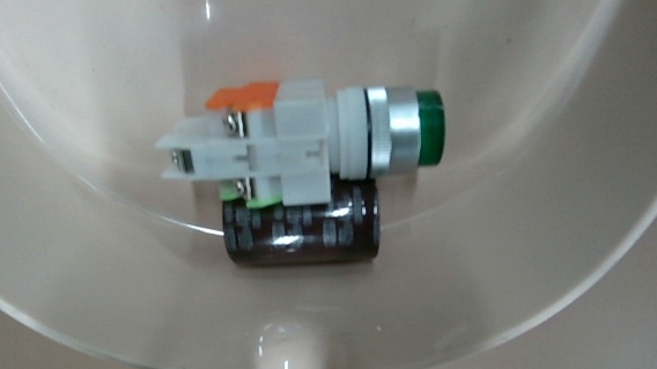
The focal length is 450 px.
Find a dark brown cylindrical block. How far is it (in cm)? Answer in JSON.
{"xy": [303, 228], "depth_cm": 15.6}
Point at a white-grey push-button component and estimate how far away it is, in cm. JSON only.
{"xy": [288, 152], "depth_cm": 15.3}
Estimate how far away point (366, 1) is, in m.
0.14
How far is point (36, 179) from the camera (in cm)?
14.4
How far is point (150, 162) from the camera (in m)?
0.16
